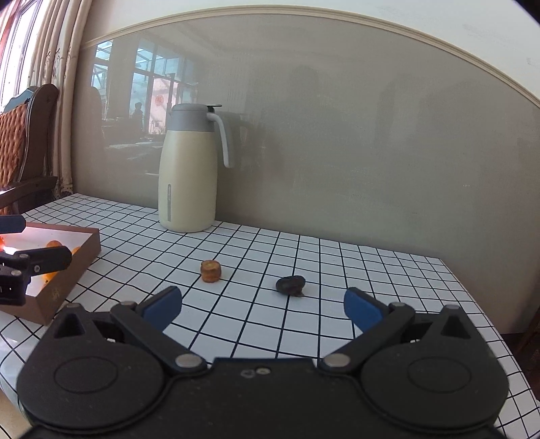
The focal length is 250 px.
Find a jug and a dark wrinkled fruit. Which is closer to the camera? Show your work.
Jug: at (188, 163), depth ≈ 47.2 cm
Dark wrinkled fruit: at (289, 285), depth ≈ 35.2 cm
Depths: 35.2 < 47.2
Answer: dark wrinkled fruit
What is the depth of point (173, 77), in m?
0.543
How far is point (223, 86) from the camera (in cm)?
53.1
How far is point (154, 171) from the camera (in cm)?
63.6
